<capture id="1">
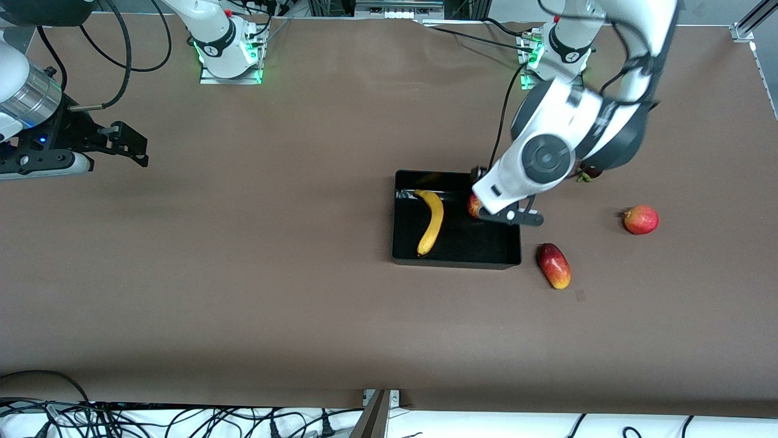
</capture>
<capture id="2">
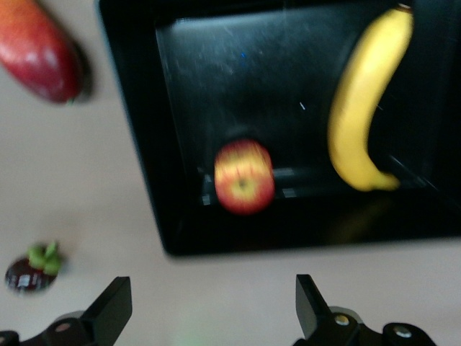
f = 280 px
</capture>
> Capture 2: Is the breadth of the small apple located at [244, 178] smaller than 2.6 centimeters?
Nope
